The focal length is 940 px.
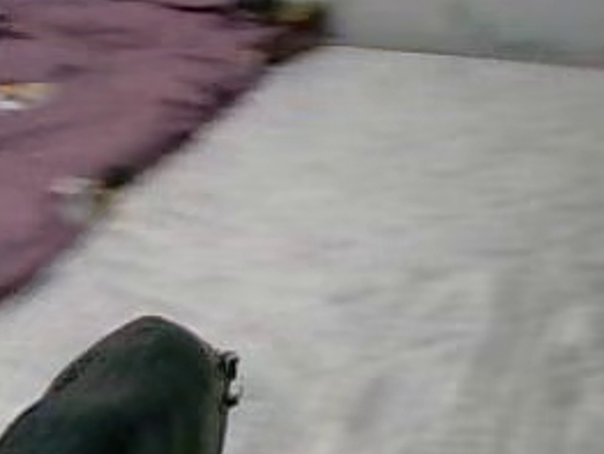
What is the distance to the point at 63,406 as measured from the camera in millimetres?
77

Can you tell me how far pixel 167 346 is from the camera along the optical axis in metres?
0.089

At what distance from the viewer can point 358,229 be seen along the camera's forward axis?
940 millimetres

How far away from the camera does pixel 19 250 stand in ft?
3.058

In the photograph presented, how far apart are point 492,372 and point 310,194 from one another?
356 millimetres

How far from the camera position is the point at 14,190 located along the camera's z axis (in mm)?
1020

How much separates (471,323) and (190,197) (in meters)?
0.379

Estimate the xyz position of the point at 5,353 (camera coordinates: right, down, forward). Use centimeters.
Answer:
(-24.3, 10.8, 81.8)

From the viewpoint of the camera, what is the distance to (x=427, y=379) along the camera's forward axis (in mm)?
721

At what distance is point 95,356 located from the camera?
0.287 feet

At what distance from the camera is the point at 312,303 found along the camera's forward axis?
0.833 m

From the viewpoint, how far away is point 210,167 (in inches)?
43.24

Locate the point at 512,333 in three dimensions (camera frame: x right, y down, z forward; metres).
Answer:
(0.176, 0.089, 0.764)

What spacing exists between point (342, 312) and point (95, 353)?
0.734 metres

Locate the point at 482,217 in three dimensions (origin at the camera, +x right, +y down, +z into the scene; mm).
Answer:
(183, -9, 935)

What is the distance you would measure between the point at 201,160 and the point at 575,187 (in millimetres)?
425

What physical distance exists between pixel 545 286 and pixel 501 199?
0.557 feet
